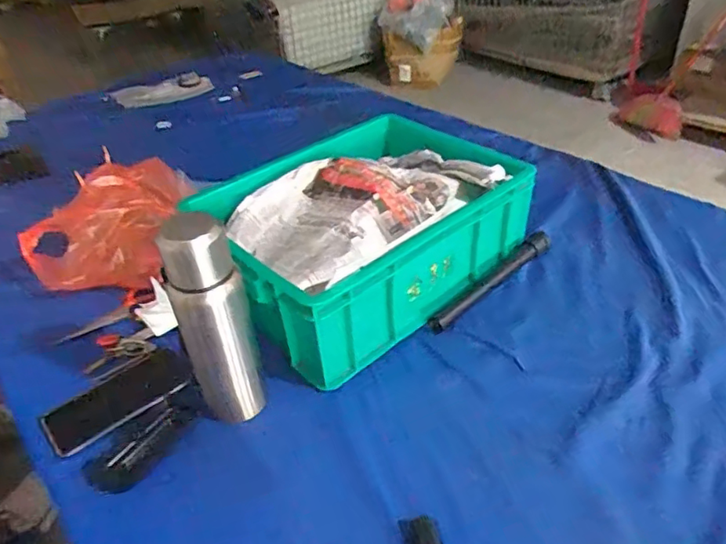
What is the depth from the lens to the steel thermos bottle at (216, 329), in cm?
57.9
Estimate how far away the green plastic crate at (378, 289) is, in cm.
77.4
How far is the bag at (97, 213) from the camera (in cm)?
84.4
